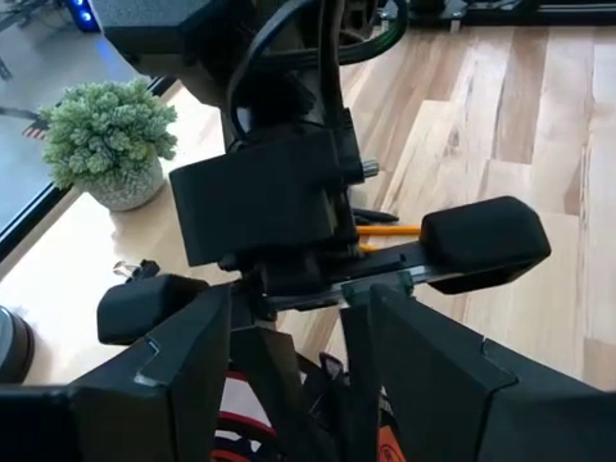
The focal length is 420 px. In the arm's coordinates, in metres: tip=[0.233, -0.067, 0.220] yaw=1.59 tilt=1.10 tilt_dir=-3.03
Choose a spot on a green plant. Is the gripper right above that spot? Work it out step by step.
Green plant: pixel (108, 136)
Going straight down, the gripper lands: below the image
Error right in the image ≈ -0.202 m
Error up in the image ≈ 0.303 m
Image right, in the arm's axes = (cos(yaw), sin(yaw)) = (cos(1.59), sin(1.59)) = (-0.019, 1.000)
Image up, in the arm's axes = (-sin(yaw), cos(yaw)) = (-1.000, -0.019)
Move = error right · image right + error up · image up = -0.202 · (-0.019, 1.000) + 0.303 · (-1.000, -0.019) = (-0.299, -0.208) m
Goal = tip + move = (0.233, -0.067) + (-0.299, -0.208) = (-0.066, -0.275) m
Distance to move = √((-0.299)² + (-0.208)²) = 0.364 m
Lined up (within 0.02 m)? 0.364 ≥ 0.02, so no
